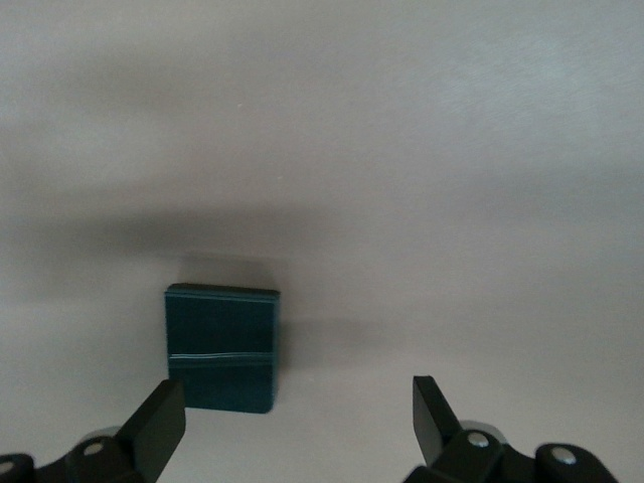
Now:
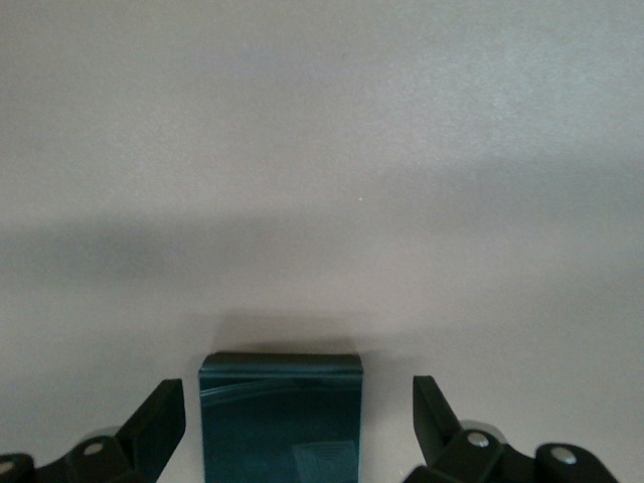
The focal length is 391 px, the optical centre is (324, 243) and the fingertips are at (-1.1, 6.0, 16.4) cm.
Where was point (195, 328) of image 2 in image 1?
[165, 264]
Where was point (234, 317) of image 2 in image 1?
[192, 258]
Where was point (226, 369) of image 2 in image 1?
[184, 292]
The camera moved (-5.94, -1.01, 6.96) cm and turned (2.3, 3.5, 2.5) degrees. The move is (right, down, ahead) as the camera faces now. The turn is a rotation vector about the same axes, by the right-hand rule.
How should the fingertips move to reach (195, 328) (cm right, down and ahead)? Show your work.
Match in image 1: (165, 264)
Lens distortion: small
Without the rotation = (165, 264) rotated by (-2.3, -3.5, -2.5) degrees = (137, 288)
Shift in x = 137 - 195 = -58 px
Pixels from centre = 137 - 324 = -187 px
Depth = (focal length * move right - pixels from centre * move ahead) / shift = (391 * (-5.94) - (-187) * 6.96) / (-58) = (-2322.54 - (-1301.52)) / (-58) = -1021.02 / (-58) = 17.6 cm
Right of the camera = (x - centre x) * depth / focal length = (195 - 324) * 17.6 / 391 = -5.8 cm
Down from the camera = (y - centre y) * depth / focal length = (328 - 243) * 17.6 / 391 = 3.8 cm
From the fingertips = (right, down, depth) - fingertips = (-5.8, 3.8, 17.6) - (-1.1, 6.0, 16.4) = (-4.7, -2.2, 1.2) cm
Between the fingers? no
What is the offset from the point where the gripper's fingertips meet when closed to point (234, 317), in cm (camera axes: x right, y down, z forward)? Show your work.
Match in image 1: (192, 258)
Lens distortion: small
Without the rotation = (192, 258) rotated by (-2.3, -3.5, -2.5) degrees = (166, 281)
Shift in x = 166 - 234 = -68 px
Pixels from centre = 166 - 324 = -158 px
Depth = (focal length * move right - pixels from centre * move ahead) / shift = (391 * (-5.94) - (-158) * 6.96) / (-68) = (-2322.54 - (-1099.68)) / (-68) = -1222.86 / (-68) = 18.0 cm
Right of the camera = (x - centre x) * depth / focal length = (234 - 324) * 18.0 / 391 = -4.1 cm
Down from the camera = (y - centre y) * depth / focal length = (317 - 243) * 18.0 / 391 = 3.4 cm
From the fingertips = (right, down, depth) - fingertips = (-4.1, 3.4, 18.0) - (-1.1, 6.0, 16.4) = (-3.0, -2.6, 1.6) cm
Between the fingers? no
